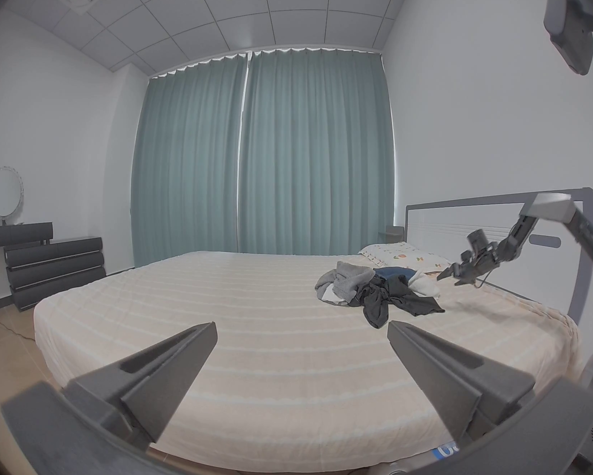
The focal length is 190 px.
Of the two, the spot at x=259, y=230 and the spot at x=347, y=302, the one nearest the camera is the spot at x=347, y=302.
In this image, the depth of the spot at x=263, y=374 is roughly 1 foot.
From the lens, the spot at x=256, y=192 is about 6 feet away.
